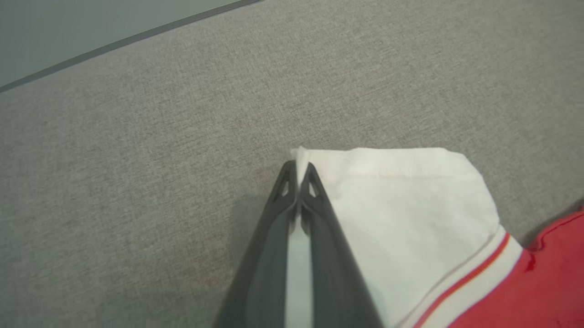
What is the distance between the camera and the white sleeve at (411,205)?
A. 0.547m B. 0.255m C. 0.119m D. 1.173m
C
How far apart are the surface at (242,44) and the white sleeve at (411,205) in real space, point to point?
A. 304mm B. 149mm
B
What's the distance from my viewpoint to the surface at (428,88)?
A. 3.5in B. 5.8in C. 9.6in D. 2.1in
B
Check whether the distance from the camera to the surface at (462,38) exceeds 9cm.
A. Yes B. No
A
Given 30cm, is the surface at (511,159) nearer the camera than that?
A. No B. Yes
B
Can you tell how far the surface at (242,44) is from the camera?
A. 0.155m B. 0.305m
A
